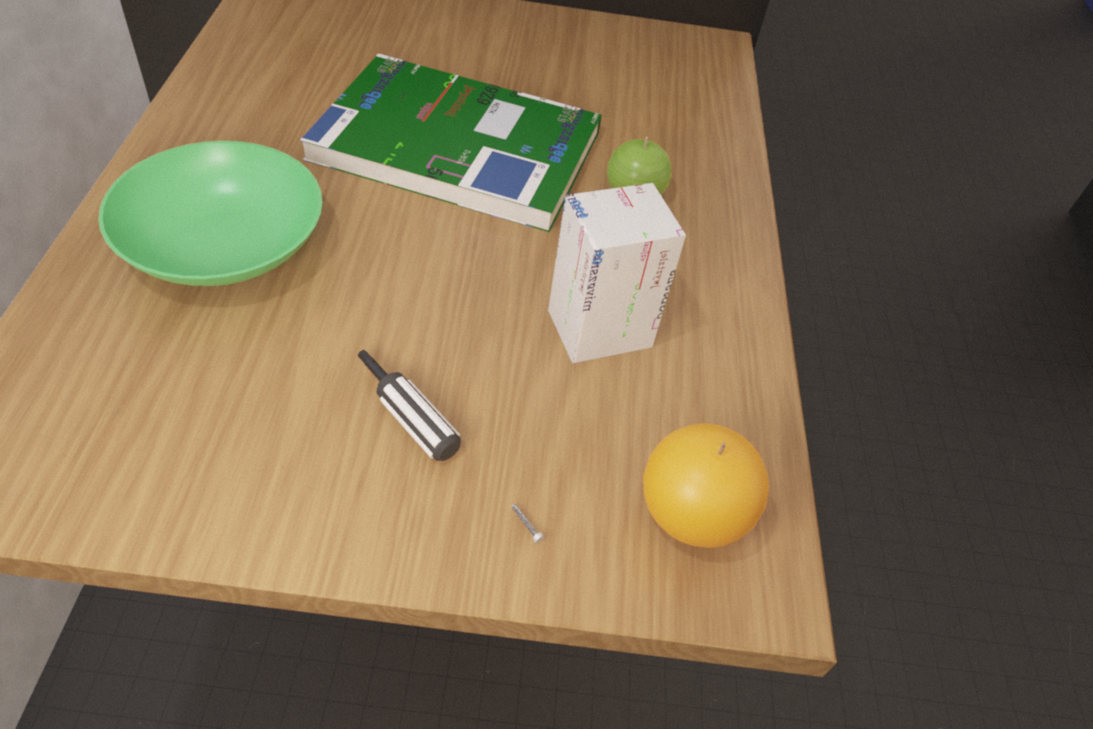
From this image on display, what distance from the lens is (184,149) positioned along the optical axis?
734 mm

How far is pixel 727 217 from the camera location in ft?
2.67

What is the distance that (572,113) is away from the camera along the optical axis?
860 mm

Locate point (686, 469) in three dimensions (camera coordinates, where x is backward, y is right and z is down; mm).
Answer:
(-536, 89, 67)

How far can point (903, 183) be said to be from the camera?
2066 mm

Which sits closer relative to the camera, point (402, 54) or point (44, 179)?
point (402, 54)

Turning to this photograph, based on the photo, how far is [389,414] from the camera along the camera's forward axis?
626 millimetres

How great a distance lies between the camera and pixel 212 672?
116.3 cm

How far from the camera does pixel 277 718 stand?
1134mm

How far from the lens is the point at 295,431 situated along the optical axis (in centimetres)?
60.8

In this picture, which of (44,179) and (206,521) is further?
(44,179)

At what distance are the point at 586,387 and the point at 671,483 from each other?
0.14 metres

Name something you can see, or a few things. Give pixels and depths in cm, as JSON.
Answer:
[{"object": "bolt", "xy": [528, 526], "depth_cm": 57.2}, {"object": "box", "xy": [613, 270], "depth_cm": 60.4}]

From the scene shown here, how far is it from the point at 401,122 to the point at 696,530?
0.50 metres

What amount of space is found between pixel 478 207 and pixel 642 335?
0.697 feet

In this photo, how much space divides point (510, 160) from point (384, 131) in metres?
0.12

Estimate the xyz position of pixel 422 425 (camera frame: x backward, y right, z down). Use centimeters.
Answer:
(-59.4, -8.7, 4.3)

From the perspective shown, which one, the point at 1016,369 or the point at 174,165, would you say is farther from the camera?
the point at 1016,369
